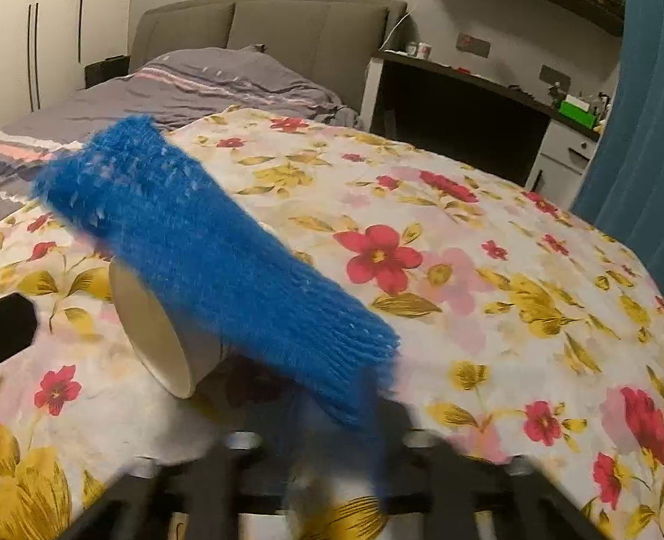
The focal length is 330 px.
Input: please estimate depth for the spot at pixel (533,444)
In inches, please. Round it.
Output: The camera is 5 inches from the spot at pixel (533,444).
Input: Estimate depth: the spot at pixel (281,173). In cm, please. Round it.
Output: It's about 34 centimetres away.
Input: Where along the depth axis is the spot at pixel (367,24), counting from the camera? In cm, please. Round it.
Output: Roughly 122 centimetres from the viewpoint.
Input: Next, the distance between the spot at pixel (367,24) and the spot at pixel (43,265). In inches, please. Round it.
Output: roughly 62 inches
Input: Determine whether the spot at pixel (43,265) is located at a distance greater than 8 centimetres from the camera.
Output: yes
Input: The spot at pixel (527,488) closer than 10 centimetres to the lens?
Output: yes
